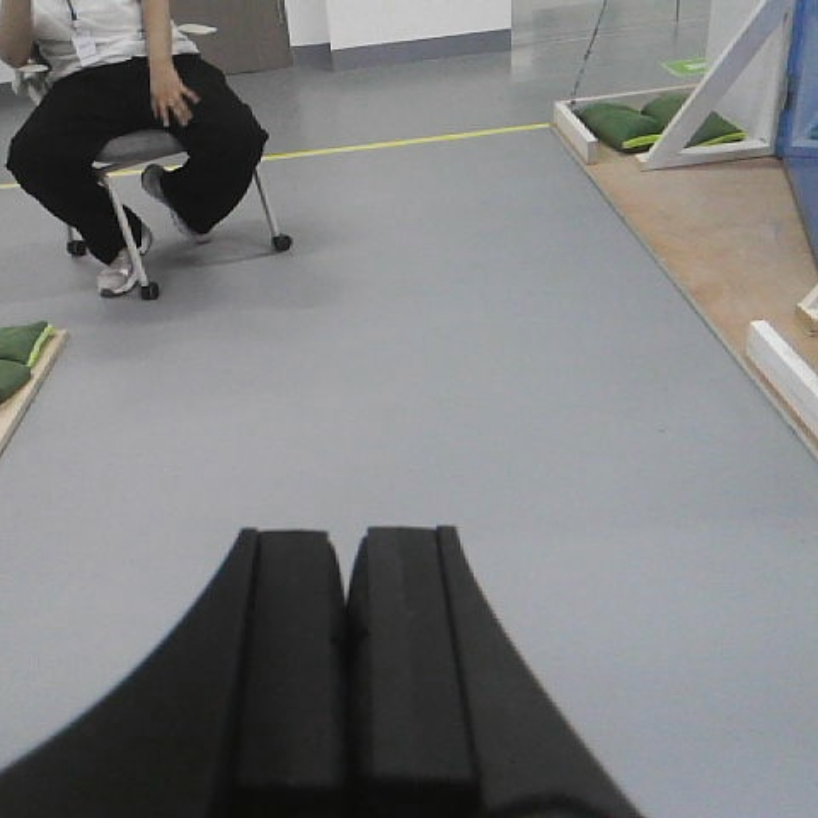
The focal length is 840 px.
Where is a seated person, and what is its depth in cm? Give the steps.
Position in the image: (130, 101)
Opposite edges: (17, 183), (197, 48)
Size in the image = √((197 − 17)² + (183 − 48)²) = 225 px
Real size ≈ 57.7 cm
Depth = focal length × real size ÷ size in the image = 840 × 57.7 ÷ 225 = 215.4 cm
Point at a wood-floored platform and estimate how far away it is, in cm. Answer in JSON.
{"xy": [709, 258], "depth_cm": 214.2}
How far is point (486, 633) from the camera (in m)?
0.116
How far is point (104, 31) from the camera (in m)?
2.196
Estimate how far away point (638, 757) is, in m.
1.030
